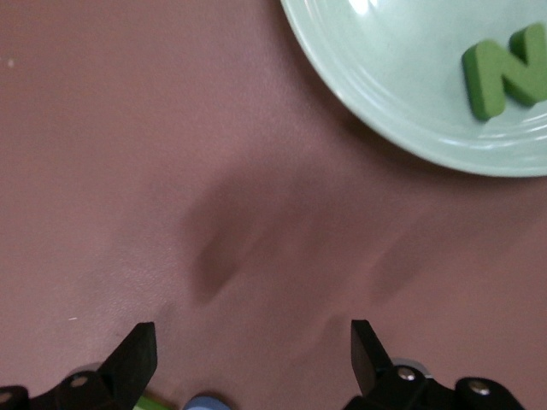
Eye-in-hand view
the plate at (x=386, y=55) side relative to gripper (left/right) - Right
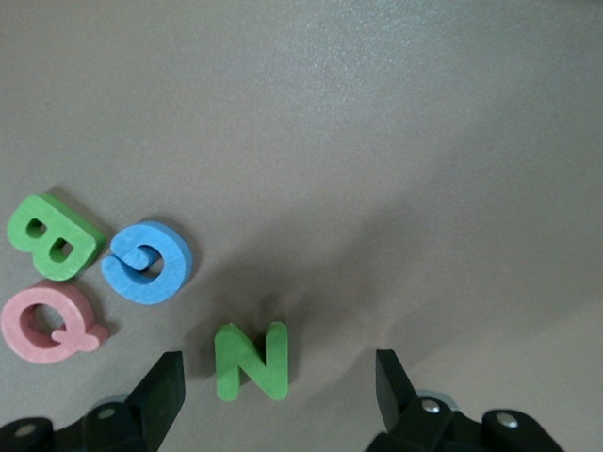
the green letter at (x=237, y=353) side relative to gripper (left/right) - Left
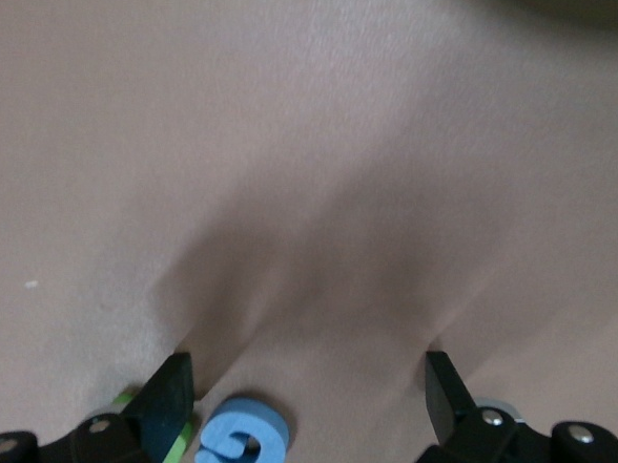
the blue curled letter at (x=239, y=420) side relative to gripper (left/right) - Left
